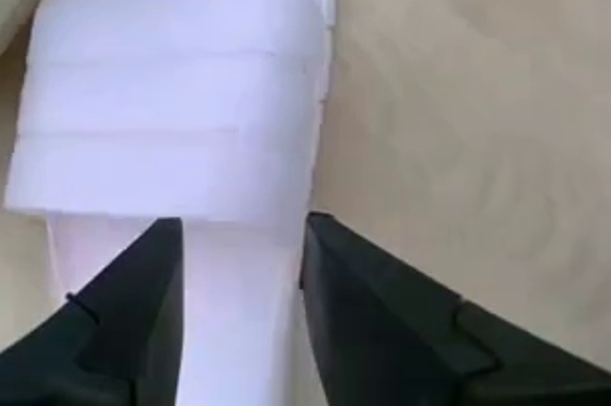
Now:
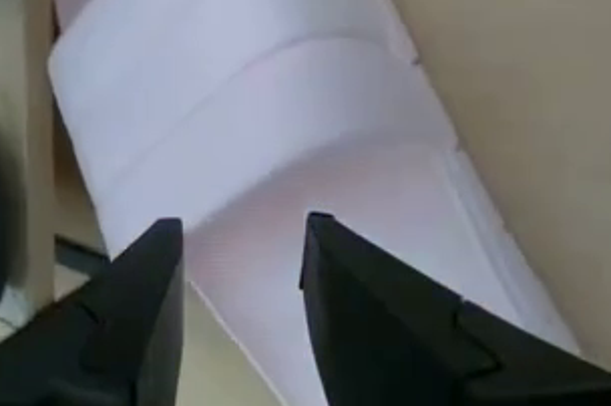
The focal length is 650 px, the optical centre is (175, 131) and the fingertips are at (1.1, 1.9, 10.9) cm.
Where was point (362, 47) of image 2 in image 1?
[294, 160]
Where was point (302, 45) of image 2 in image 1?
[257, 137]
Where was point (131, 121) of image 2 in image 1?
[100, 108]
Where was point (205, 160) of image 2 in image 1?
[141, 175]
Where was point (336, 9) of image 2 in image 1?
[294, 122]
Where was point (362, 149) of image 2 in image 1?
[249, 229]
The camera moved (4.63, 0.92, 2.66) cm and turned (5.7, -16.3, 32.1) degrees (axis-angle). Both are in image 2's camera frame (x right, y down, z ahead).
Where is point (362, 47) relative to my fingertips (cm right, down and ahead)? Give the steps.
Same point in image 1: (294, 160)
Lens distortion: small
Corrected for the turn = (294, 160) rotated by (-5.7, 16.3, -32.1) degrees = (508, 99)
Shift in x = 508 - 362 = 146 px
Pixels from centre = 508 - 175 = 333 px
Depth = (focal length * move right - pixels from centre * move ahead) / shift = (650 * 4.63 - 333 * 2.66) / 146 = (3009.5 - 885.78) / 146 = 2123.72 / 146 = 14.5 cm
Right of the camera = (x - centre x) * depth / focal length = (362 - 175) * 14.5 / 650 = 4.2 cm
Down from the camera = (y - centre y) * depth / focal length = (47 - 131) * 14.5 / 650 = -1.9 cm
Offset = (right, down, depth) - fingertips = (4.2, -1.9, 14.5) - (1.1, 1.9, 10.9) = (3.1, -3.8, 3.6) cm
Is that point where the fingertips would close? no
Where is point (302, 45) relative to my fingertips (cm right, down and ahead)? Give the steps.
Same point in image 1: (257, 137)
Lens distortion: small
Corrected for the turn = (257, 137) rotated by (-5.7, 16.3, -32.1) degrees = (456, 100)
Shift in x = 456 - 302 = 154 px
Pixels from centre = 456 - 175 = 281 px
Depth = (focal length * move right - pixels from centre * move ahead) / shift = (650 * 4.63 - 281 * 2.66) / 154 = (3009.5 - 747.46) / 154 = 2262.04 / 154 = 14.7 cm
Right of the camera = (x - centre x) * depth / focal length = (302 - 175) * 14.7 / 650 = 2.9 cm
Down from the camera = (y - centre y) * depth / focal length = (45 - 131) * 14.7 / 650 = -1.9 cm
Offset = (right, down, depth) - fingertips = (2.9, -1.9, 14.7) - (1.1, 1.9, 10.9) = (1.8, -3.8, 3.8) cm
Is that point where the fingertips would close? no
